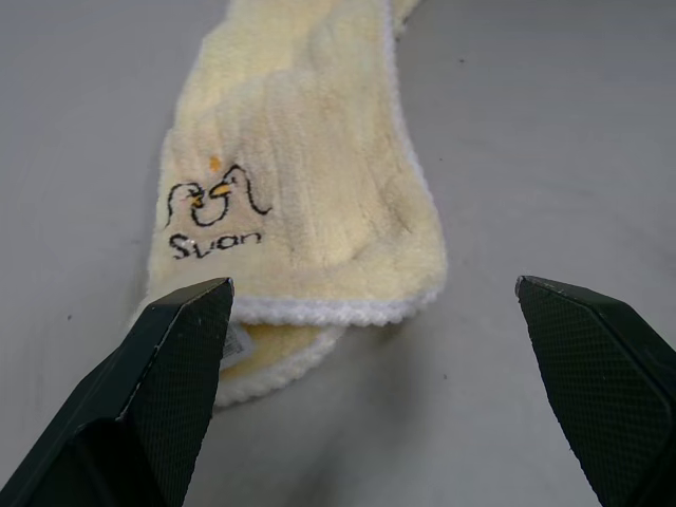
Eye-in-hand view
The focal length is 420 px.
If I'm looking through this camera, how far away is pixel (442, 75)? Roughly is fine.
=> 21 cm.
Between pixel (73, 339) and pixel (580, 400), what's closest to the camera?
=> Pixel (580, 400).
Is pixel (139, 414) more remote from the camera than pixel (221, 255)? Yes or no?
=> No.
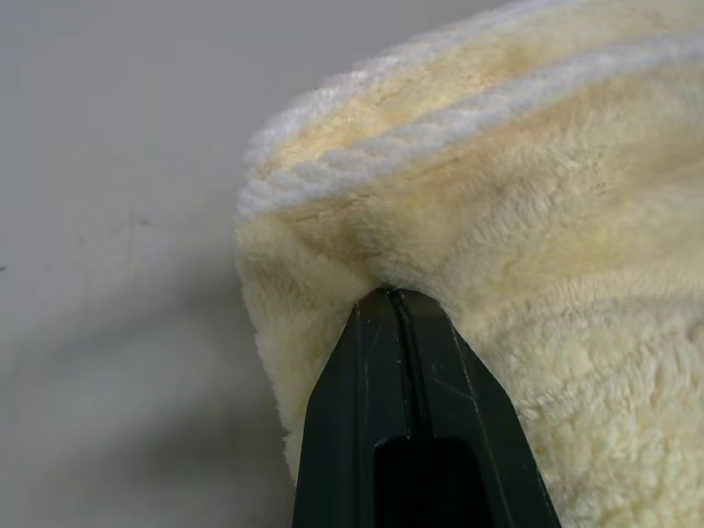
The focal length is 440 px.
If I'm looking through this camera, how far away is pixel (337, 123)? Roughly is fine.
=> 9 cm.
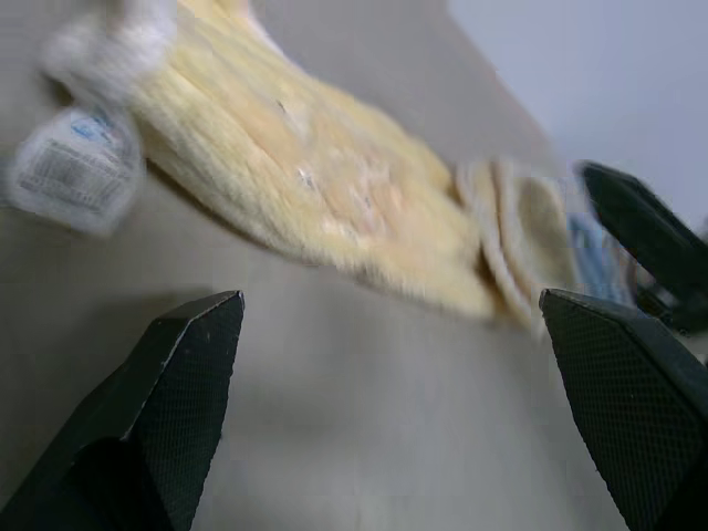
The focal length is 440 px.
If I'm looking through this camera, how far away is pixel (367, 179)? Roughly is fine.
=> 18 cm.
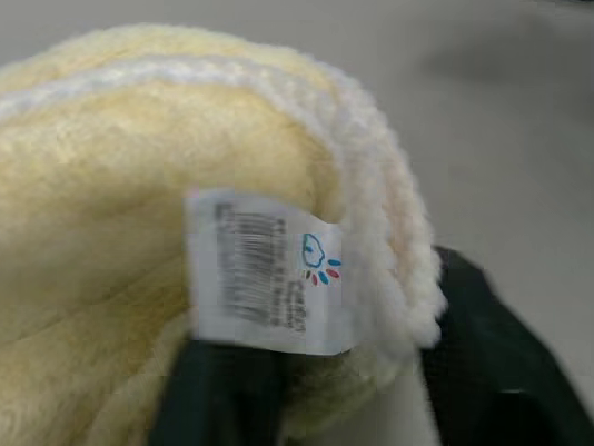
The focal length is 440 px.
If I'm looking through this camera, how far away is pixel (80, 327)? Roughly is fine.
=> 8 cm.
